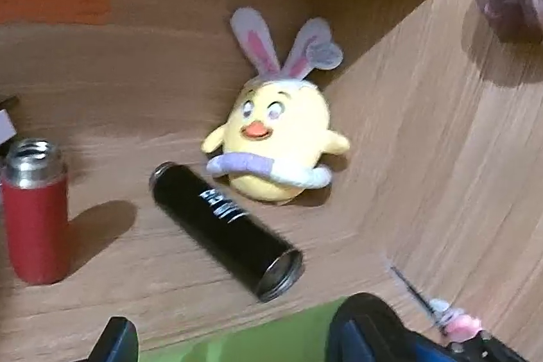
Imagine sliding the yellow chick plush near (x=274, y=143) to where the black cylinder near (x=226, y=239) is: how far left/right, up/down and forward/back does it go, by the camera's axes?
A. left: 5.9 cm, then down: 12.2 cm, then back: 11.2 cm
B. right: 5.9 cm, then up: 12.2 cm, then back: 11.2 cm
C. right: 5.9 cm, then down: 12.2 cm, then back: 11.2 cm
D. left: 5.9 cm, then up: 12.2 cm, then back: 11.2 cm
A.
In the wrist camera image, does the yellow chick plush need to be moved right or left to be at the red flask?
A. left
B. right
A.
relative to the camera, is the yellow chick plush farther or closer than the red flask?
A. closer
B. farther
B.
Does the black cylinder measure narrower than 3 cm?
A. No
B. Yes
A.
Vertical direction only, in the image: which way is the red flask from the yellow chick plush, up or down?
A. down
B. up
A.
